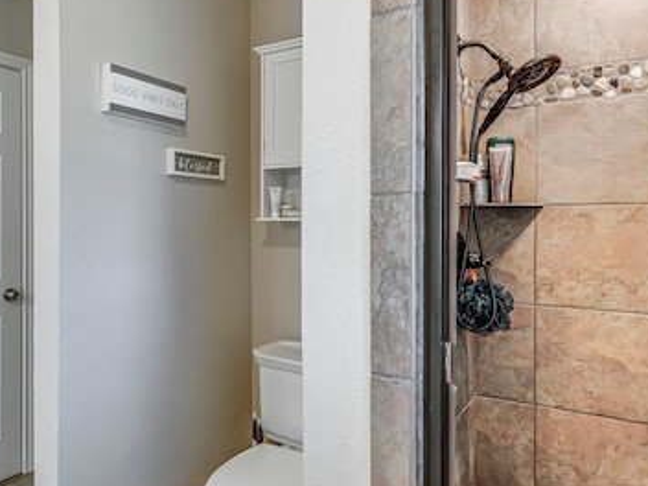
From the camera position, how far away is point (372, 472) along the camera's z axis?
3.32 feet

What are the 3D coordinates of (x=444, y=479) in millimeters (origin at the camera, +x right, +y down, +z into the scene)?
(209, 419, 988)

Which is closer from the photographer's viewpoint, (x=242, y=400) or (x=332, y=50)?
(x=332, y=50)

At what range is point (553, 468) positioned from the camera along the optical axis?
5.97 feet

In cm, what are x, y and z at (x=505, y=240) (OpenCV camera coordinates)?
(61, -1, 186)

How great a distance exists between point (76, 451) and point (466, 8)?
1.86 m

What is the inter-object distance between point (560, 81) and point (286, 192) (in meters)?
1.07

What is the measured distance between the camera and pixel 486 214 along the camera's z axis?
1868mm

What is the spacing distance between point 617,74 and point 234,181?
4.78ft

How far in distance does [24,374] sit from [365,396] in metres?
2.25

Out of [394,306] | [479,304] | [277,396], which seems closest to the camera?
[394,306]

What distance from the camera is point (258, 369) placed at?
2.21 metres

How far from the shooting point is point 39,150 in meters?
1.52

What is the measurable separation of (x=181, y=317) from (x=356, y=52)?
136cm

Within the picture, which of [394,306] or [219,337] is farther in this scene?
[219,337]

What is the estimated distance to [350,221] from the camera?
1.00 meters

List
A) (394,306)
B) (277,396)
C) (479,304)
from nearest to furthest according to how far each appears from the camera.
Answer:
1. (394,306)
2. (479,304)
3. (277,396)

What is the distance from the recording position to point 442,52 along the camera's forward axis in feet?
3.12

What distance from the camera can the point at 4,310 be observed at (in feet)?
8.11

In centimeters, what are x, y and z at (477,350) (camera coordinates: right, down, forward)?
(52, 37, 190)

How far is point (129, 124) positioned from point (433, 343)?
1.28 meters

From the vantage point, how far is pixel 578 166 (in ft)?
5.77
